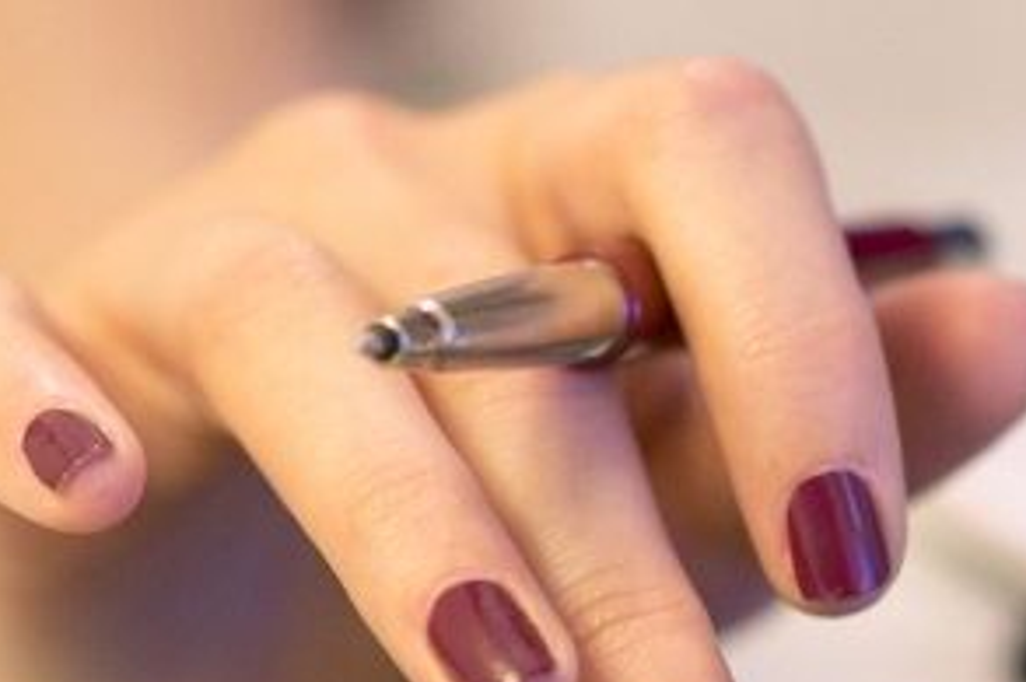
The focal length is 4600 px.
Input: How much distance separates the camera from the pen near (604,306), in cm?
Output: It's about 34.2 centimeters away.
